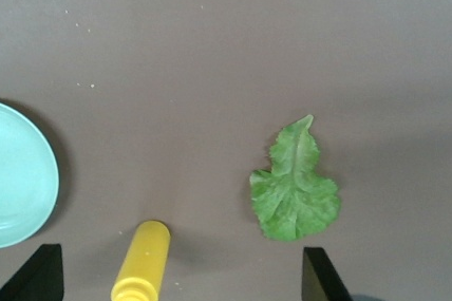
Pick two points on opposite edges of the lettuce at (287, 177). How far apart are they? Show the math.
Actual span ≈ 14.0 cm
Opposite edges: (274, 140), (308, 235)
Span in the image = √((308 - 274)² + (235 - 140)²) = 101 px
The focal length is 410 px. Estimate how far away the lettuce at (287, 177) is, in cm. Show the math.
Depth = focal length × actual span / span in the image = 410 × 14.0 / 101 = 56.8 cm
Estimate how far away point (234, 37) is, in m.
0.506
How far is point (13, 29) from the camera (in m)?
0.501
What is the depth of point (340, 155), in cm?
53.6
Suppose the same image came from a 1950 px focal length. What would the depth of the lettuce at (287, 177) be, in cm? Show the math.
Depth = focal length × actual span / span in the image = 1950 × 14.0 / 101 = 270.3 cm
